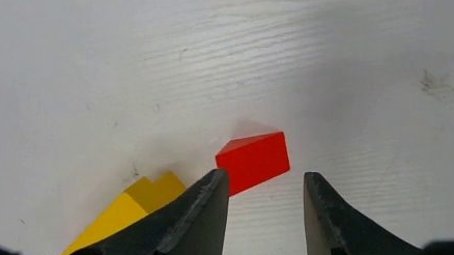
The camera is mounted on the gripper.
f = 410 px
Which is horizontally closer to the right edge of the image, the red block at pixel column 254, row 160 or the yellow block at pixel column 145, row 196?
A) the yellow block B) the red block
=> B
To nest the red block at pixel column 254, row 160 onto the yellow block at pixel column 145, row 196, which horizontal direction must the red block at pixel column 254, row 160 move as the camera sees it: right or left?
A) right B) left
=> B
